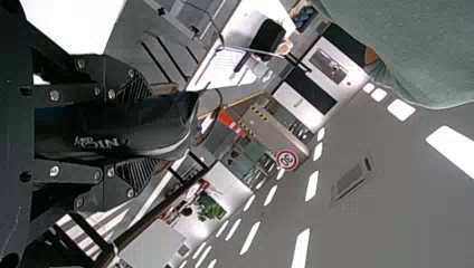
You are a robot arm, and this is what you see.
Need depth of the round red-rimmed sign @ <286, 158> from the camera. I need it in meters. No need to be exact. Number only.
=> 5.0
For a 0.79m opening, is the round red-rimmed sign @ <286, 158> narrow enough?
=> yes
